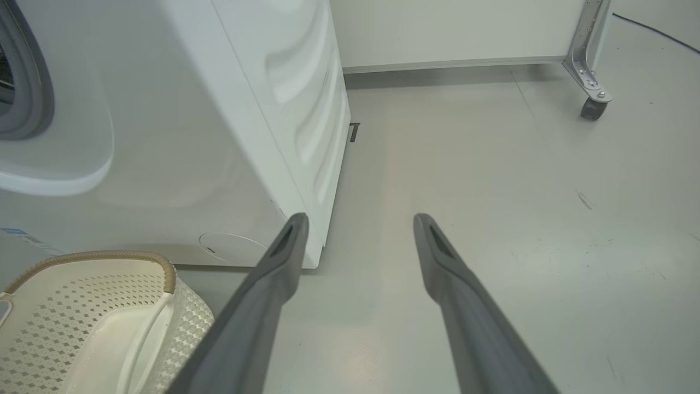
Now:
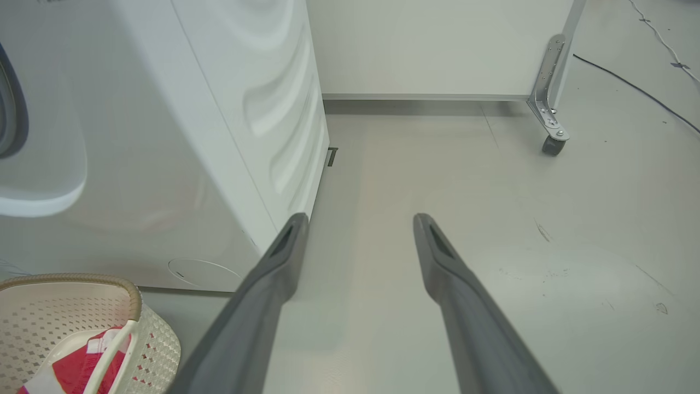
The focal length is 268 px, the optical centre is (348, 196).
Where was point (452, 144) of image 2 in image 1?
[481, 113]
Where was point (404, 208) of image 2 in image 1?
[433, 180]
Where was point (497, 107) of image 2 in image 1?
[529, 71]
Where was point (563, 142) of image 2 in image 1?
[605, 104]
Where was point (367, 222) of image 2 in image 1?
[393, 196]
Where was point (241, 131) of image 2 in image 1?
[264, 97]
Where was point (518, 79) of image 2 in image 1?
[553, 37]
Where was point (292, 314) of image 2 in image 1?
[320, 289]
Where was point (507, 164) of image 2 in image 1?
[543, 131]
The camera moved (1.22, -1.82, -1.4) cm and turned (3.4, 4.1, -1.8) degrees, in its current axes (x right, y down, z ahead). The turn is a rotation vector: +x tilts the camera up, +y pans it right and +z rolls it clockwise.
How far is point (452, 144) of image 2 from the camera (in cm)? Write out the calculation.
Match in image 1: (481, 113)
Lens distortion: small
Without the rotation = (481, 113) rotated by (-3.4, -4.1, 1.8) degrees = (458, 136)
Disparity in y = 136 − 144 = -8 px, too small to triangulate
Depth by eye ≈ 69.2 cm
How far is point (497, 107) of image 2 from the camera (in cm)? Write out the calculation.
Match in image 1: (529, 71)
Lens distortion: small
Without the rotation = (529, 71) rotated by (-3.4, -4.1, 1.8) degrees = (502, 100)
Disparity in y = 100 − 107 = -7 px, too small to triangulate
Depth by eye ≈ 80.0 cm
